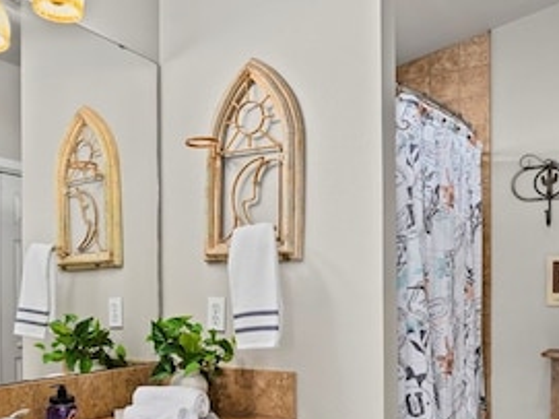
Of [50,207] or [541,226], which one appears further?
[541,226]

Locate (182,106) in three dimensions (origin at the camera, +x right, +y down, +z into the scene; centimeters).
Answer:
(-36, -36, 218)

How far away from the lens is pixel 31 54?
180 centimetres

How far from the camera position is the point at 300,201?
186 cm

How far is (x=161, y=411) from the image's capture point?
1.61 m

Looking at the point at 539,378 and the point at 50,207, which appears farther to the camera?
the point at 539,378

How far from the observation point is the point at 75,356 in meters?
1.81

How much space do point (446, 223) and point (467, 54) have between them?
1.36m

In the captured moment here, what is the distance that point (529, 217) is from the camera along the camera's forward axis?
3.15 meters

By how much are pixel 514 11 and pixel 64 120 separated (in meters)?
2.36

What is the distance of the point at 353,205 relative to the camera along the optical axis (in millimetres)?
1793

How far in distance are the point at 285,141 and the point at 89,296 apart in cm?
81

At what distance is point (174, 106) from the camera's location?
7.21 feet

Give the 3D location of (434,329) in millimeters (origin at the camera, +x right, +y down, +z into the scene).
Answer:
(585, 470, 2299)

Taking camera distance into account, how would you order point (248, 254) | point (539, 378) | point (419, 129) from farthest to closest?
point (539, 378) > point (419, 129) > point (248, 254)

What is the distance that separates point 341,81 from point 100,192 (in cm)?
86

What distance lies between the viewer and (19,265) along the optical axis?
5.50 feet

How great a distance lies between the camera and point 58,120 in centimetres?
188

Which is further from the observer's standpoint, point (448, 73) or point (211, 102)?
point (448, 73)

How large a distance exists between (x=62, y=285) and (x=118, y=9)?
3.27 ft

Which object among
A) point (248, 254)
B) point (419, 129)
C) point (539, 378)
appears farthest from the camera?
point (539, 378)

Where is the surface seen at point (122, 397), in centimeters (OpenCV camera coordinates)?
(-54, 64, 190)

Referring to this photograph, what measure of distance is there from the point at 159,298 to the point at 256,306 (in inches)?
20.1
